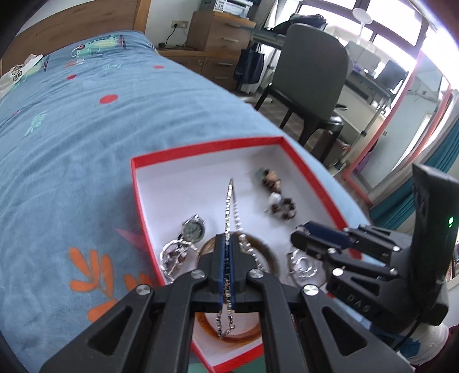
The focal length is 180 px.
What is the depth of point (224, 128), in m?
0.279
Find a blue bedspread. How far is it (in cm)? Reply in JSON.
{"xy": [85, 143], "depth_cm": 19.0}
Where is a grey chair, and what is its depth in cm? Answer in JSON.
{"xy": [312, 71], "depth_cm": 62.0}
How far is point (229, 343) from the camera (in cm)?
11.1
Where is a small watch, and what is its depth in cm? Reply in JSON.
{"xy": [194, 227], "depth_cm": 16.1}
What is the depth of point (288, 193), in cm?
22.7
